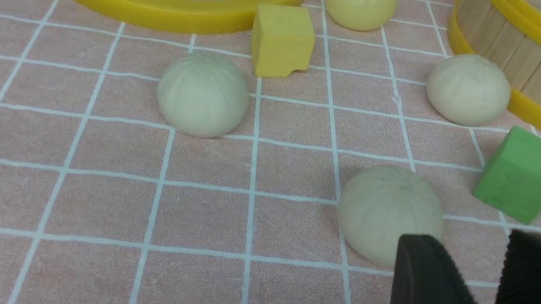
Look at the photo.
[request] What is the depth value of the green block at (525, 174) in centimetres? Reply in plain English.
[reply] Approximately 28.6 centimeters.
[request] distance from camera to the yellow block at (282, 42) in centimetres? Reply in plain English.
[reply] Its depth is about 33.1 centimeters.
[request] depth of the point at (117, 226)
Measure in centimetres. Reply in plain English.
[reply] Estimated at 25.3 centimeters.
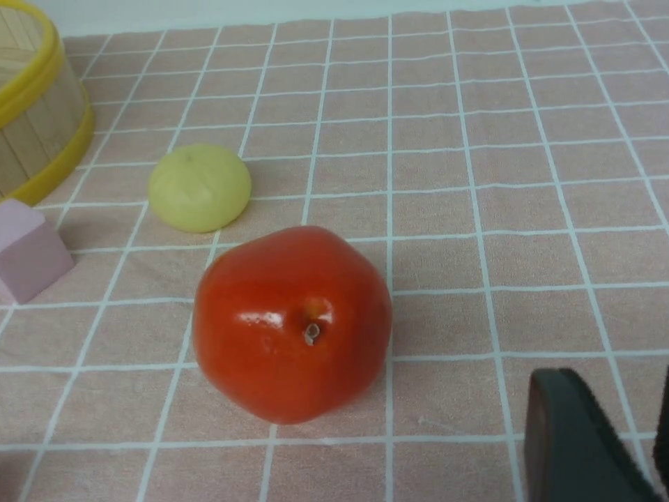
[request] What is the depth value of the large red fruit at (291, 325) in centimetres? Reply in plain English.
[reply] Approximately 21.8 centimeters.
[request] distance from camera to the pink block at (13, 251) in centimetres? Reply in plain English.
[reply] Its depth is about 31.9 centimeters.
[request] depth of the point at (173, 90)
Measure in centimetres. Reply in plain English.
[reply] Estimated at 48.5 centimeters.
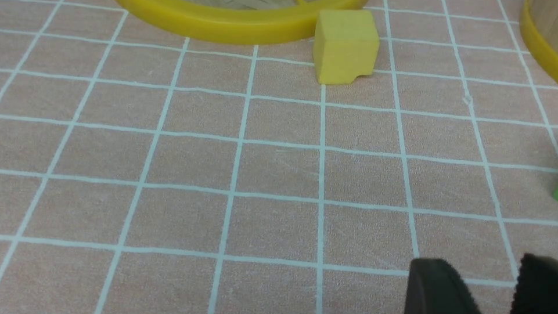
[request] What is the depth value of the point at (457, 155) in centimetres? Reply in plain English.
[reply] Approximately 31.8 centimeters.
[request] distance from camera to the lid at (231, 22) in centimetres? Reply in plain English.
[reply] Its depth is about 36.4 centimeters.
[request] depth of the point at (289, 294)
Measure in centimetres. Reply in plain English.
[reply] Estimated at 24.6 centimeters.
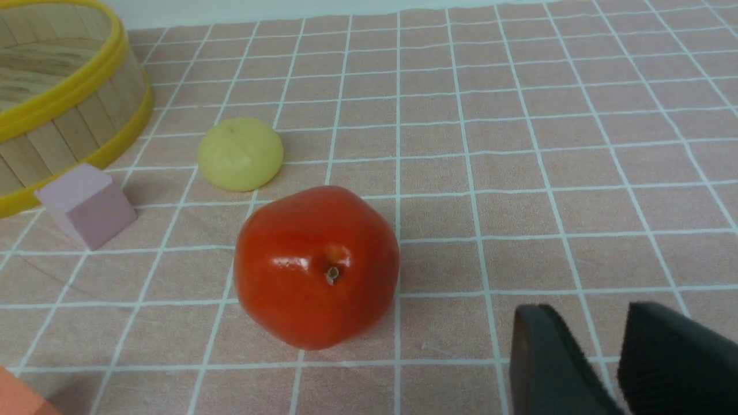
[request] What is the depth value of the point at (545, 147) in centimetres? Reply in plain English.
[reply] Approximately 36.8 centimeters.
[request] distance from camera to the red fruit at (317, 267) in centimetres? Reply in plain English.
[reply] Its depth is about 21.7 centimeters.
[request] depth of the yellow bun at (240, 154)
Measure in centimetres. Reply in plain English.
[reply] Estimated at 33.7 centimeters.
